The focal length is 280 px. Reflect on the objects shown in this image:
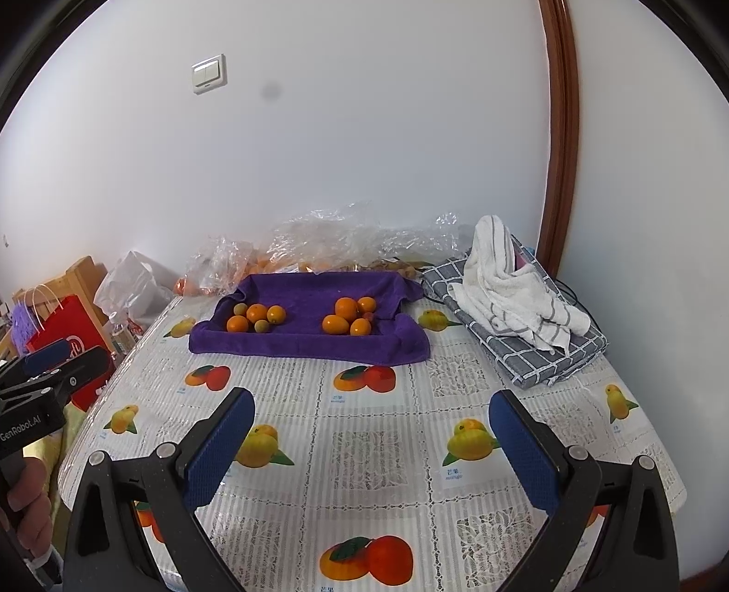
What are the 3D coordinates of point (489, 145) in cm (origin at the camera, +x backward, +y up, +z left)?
(-52.9, 34.2, -27.5)

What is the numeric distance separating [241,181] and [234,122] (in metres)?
0.146

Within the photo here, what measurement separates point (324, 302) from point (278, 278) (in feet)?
0.424

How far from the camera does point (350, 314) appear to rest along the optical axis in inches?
18.11

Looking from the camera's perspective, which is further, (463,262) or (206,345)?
(463,262)

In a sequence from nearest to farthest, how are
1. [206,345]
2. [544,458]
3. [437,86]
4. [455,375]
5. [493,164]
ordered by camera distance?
[544,458]
[455,375]
[206,345]
[437,86]
[493,164]

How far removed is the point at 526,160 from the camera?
538 mm

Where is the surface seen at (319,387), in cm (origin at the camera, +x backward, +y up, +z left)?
(-36.2, -12.2, 6.0)

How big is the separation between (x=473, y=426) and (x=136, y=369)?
56.1 centimetres

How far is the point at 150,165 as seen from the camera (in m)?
0.545

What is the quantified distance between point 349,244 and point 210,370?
1.229 feet

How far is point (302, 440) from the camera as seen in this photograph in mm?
290

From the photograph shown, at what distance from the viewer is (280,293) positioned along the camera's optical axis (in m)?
0.578

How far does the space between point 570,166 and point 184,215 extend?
0.968 m

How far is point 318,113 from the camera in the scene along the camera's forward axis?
51.0cm

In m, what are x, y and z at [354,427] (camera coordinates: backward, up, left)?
(-0.306, -0.152, 0.012)

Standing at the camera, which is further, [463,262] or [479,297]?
[463,262]

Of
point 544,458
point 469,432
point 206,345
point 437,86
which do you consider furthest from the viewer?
point 437,86

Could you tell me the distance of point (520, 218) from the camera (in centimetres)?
61.8

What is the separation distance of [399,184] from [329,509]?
0.599 m

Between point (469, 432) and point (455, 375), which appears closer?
point (469, 432)

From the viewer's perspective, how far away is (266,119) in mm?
512

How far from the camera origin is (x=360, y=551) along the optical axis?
0.176 meters
